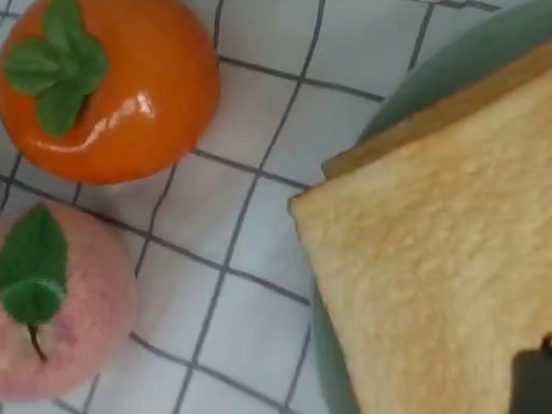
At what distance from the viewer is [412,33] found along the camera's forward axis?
1.064ft

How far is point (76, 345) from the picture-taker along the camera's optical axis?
360 mm

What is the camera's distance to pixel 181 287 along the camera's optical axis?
1.268 ft

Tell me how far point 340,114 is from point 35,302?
0.126 metres

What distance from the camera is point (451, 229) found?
0.837ft

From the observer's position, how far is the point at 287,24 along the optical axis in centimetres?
36.7

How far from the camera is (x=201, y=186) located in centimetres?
38.7

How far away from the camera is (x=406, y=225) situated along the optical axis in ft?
0.863

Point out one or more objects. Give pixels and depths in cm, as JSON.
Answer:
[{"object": "toast", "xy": [534, 243], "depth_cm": 24.2}]

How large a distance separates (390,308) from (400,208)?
2.8 cm

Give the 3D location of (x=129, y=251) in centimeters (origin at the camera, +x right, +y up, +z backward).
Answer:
(-5.9, -1.8, -40.7)

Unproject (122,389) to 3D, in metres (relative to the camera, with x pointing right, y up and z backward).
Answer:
(-0.061, -0.073, -0.401)

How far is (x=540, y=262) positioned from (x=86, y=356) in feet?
0.614

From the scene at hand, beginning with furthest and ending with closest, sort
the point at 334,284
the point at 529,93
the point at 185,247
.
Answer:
the point at 185,247, the point at 334,284, the point at 529,93

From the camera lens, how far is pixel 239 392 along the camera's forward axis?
36.1 cm

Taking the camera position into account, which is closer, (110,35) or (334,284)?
(334,284)

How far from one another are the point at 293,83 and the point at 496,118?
0.420ft

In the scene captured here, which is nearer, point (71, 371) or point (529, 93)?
point (529, 93)
